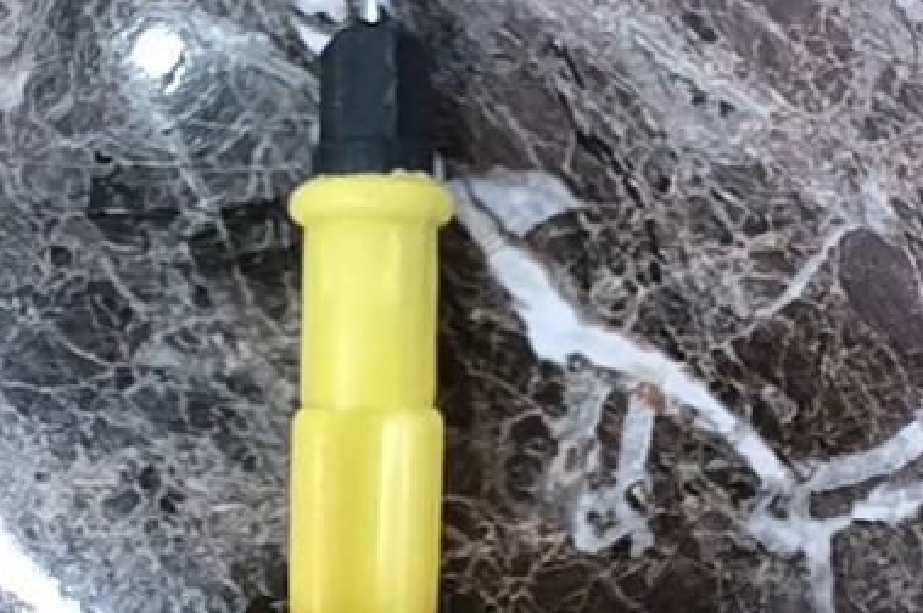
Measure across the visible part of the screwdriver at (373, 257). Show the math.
Real size ≈ 1.5 cm
Opposite edges: (303, 257), (437, 257)
Size in the image = 437 − 303 = 134 px
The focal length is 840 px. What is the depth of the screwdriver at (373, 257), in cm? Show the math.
Depth = focal length × real size / size in the image = 840 × 1.5 / 134 = 9.4 cm
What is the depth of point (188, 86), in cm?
11.2
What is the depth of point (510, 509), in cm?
9.9
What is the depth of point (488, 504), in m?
0.099
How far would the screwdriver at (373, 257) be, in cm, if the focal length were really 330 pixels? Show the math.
Depth = focal length × real size / size in the image = 330 × 1.5 / 134 = 3.7 cm
